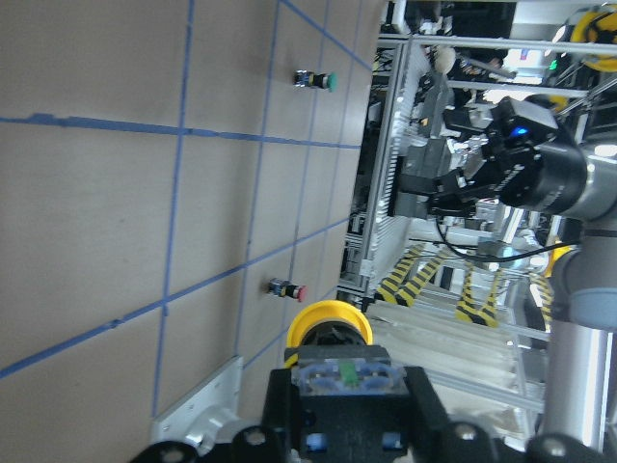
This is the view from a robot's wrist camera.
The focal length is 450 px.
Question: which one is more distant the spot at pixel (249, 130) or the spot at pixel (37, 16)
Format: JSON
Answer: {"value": "spot at pixel (249, 130)"}

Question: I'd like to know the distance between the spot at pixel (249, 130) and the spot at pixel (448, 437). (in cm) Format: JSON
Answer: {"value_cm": 71}

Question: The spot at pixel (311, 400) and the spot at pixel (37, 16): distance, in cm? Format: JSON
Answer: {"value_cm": 42}

